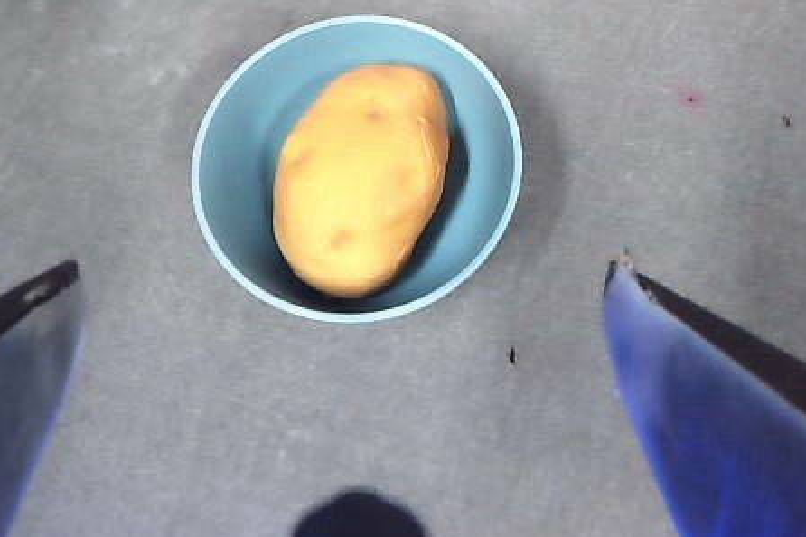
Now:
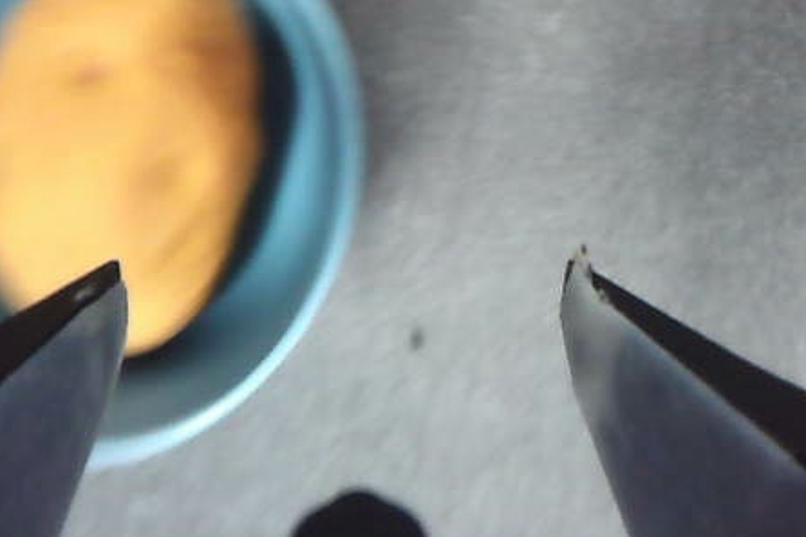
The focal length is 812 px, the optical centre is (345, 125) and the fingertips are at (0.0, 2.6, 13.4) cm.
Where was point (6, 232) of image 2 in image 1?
[306, 189]
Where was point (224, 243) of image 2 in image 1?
[412, 241]
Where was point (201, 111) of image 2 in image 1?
[428, 150]
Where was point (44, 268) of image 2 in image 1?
[324, 213]
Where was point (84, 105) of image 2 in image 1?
[371, 128]
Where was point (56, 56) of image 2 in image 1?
[359, 102]
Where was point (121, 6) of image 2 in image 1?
[397, 84]
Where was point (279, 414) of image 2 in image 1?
[407, 386]
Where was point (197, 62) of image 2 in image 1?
[428, 126]
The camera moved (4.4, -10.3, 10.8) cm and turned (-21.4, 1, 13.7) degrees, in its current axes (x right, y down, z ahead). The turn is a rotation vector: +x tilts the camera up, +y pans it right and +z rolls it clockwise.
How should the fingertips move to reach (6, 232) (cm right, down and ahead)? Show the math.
Match in image 1: (306, 189)
Lens distortion: small
Without the rotation = (306, 189) rotated by (21.4, -1, -13.7) degrees = (269, -109)
Parallax in y = -109 - 232 = -341 px
Pixels from centre = -109 - 125 = -234 px
Depth = (focal length * move down - pixels from centre * move ahead) / parallax = (812 * (-10.3) - (-234) * 10.8) / (-341) = (-8363.6 - (-2527.2)) / (-341) = -5836.4 / (-341) = 17.1 cm
Right of the camera = (x - centre x) * depth / focal length = (6 - 345) * 17.1 / 812 = -7.1 cm
Down from the camera = (y - centre y) * depth / focal length = (232 - 125) * 17.1 / 812 = 2.3 cm
From the fingertips = (right, down, depth) - fingertips = (-7.1, 2.3, 17.1) - (0.0, 2.6, 13.4) = (-7.1, -0.3, 3.7) cm
Between the fingers? no
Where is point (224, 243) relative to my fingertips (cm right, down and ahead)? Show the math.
Match in image 1: (412, 241)
Lens distortion: small
Without the rotation = (412, 241) rotated by (21.4, -1, -13.7) degrees = (388, -82)
Parallax in y = -82 - 243 = -325 px
Pixels from centre = -82 - 125 = -207 px
Depth = (focal length * move down - pixels from centre * move ahead) / parallax = (812 * (-10.3) - (-207) * 10.8) / (-325) = (-8363.6 - (-2235.6)) / (-325) = -6128 / (-325) = 18.9 cm
Right of the camera = (x - centre x) * depth / focal length = (224 - 345) * 18.9 / 812 = -2.8 cm
Down from the camera = (y - centre y) * depth / focal length = (243 - 125) * 18.9 / 812 = 2.7 cm
From the fingertips = (right, down, depth) - fingertips = (-2.8, 2.7, 18.9) - (0.0, 2.6, 13.4) = (-2.8, 0.1, 5.5) cm
Between the fingers? no
